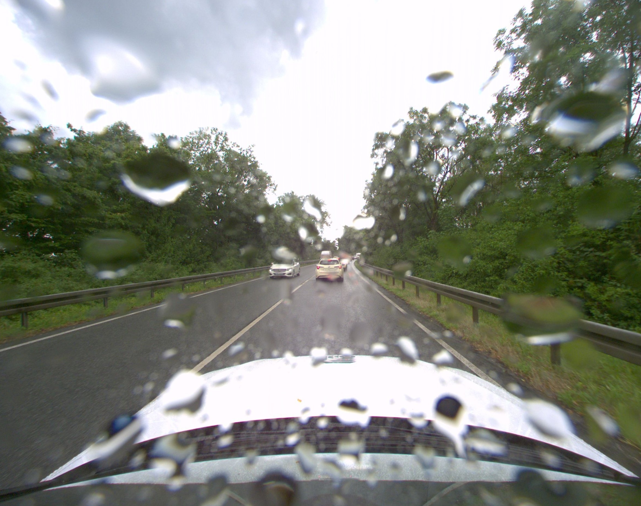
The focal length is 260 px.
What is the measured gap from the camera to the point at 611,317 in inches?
221

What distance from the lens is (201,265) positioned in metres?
20.2

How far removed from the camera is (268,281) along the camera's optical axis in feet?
56.4

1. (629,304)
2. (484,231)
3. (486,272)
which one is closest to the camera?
(629,304)

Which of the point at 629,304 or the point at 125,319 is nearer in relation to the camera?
the point at 629,304

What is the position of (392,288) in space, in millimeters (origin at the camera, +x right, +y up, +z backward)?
(3169, -1553, -11407)

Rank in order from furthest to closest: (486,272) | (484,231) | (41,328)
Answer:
(484,231) → (486,272) → (41,328)

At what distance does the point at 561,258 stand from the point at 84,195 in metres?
16.7

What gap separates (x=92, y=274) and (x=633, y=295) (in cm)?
1566

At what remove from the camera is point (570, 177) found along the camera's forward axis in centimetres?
964

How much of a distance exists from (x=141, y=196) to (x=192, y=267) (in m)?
5.48

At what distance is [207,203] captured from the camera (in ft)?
70.9

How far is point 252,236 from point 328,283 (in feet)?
63.6

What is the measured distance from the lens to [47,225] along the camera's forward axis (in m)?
10.7

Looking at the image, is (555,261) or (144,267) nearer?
(555,261)

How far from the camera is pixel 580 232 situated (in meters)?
6.42

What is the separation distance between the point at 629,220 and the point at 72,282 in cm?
1609

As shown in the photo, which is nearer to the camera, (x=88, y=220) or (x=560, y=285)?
(x=560, y=285)

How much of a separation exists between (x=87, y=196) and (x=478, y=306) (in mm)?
14644

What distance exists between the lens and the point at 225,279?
18.7m

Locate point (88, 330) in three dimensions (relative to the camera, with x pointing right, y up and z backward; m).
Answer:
(-4.99, -1.65, -5.87)

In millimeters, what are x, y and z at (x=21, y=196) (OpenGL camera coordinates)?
(-9728, 1805, -9022)

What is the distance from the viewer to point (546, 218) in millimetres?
7713
